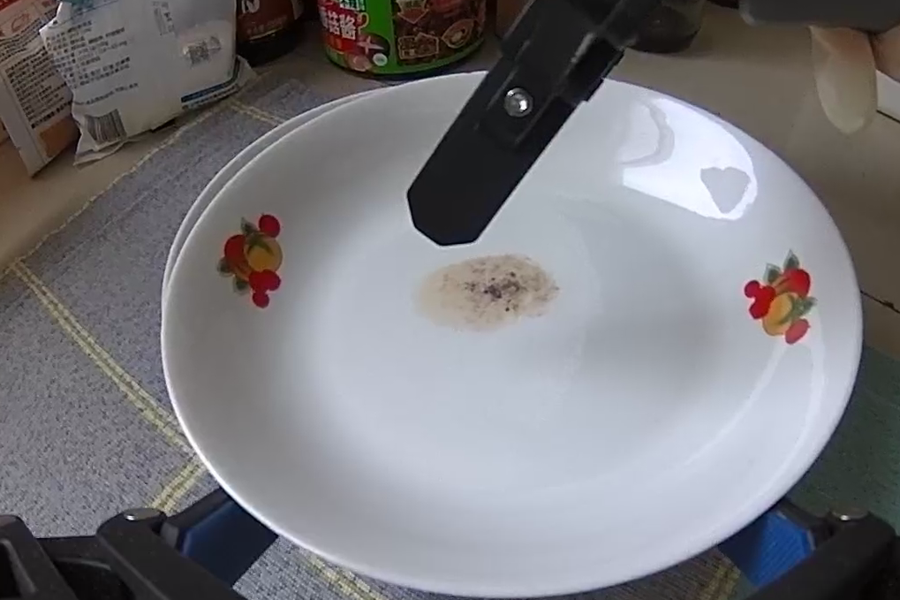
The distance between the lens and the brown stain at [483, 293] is 7.2 in.
